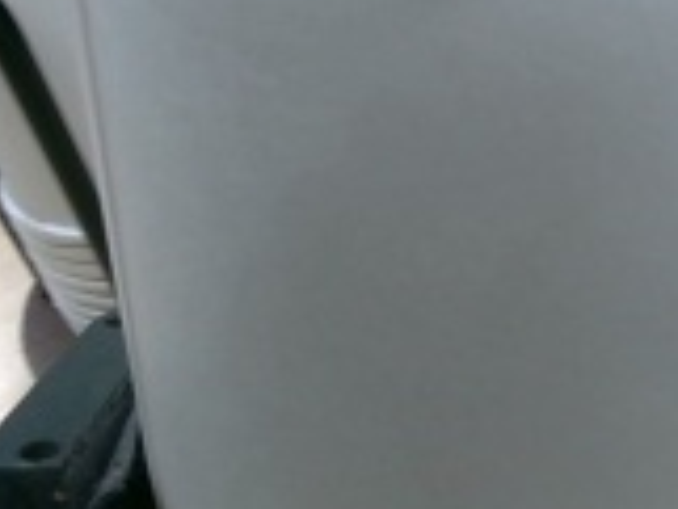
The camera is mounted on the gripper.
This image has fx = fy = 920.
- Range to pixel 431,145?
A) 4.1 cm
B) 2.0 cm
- A)
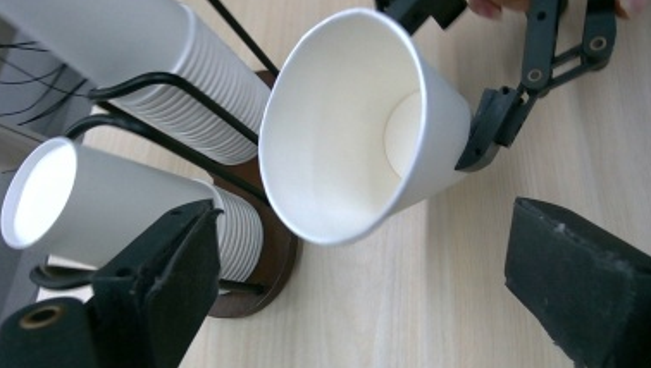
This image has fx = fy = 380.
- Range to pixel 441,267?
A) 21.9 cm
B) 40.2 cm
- A)
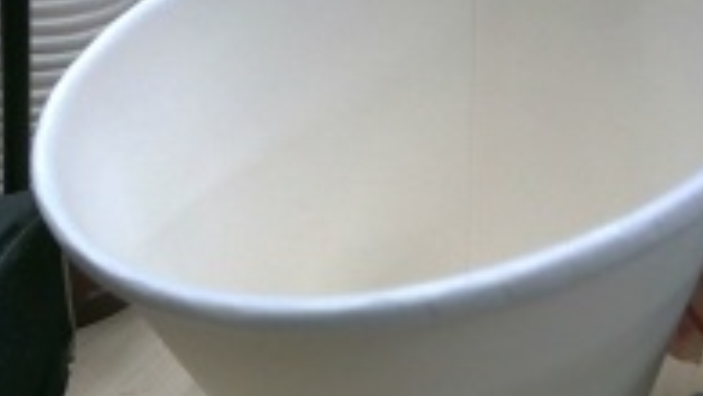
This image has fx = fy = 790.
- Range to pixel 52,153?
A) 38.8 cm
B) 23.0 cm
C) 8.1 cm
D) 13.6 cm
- C)
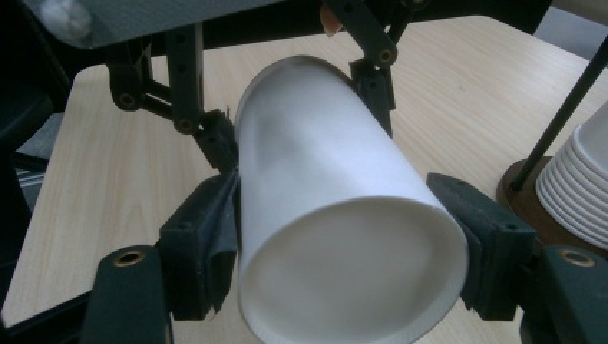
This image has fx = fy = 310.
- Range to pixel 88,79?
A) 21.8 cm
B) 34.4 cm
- B)
